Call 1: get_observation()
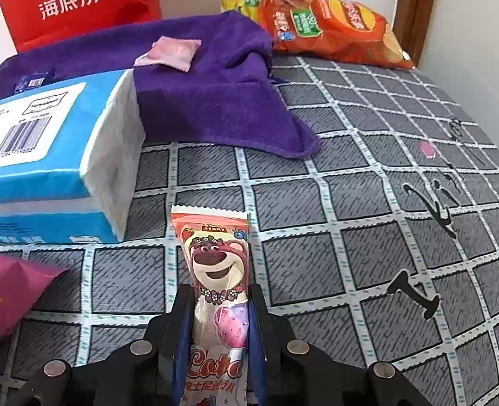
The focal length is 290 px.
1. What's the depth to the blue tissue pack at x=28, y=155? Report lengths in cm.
9.5 cm
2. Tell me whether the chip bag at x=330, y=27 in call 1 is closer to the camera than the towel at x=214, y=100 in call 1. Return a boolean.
false
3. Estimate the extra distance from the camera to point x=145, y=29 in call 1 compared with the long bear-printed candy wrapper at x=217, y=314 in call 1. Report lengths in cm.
18.9 cm
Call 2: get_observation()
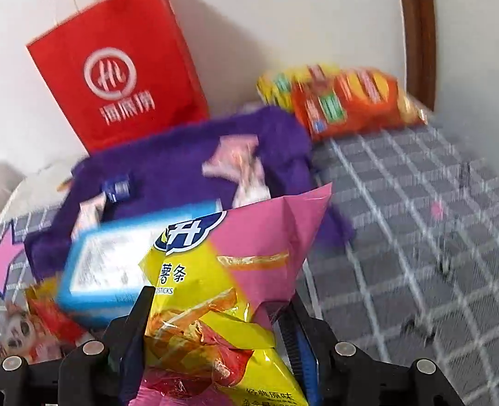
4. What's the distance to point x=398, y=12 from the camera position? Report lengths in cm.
44.7 cm
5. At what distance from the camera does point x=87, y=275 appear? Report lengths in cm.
21.4 cm
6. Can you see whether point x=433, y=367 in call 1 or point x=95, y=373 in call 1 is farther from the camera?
point x=433, y=367 in call 1
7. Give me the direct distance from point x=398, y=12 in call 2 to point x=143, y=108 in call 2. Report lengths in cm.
55.6 cm
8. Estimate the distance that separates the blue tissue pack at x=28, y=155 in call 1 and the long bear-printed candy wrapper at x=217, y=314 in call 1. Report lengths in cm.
10.5 cm
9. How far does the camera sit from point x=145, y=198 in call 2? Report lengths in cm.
35.9 cm
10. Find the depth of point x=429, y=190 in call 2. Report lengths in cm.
28.1 cm
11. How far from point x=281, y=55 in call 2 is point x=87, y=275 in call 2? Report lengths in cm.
49.7 cm
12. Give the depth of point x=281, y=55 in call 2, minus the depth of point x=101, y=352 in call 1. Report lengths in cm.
40.3 cm
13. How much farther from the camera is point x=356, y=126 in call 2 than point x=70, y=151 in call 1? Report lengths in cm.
26.6 cm
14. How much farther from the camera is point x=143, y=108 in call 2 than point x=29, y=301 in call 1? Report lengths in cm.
32.0 cm
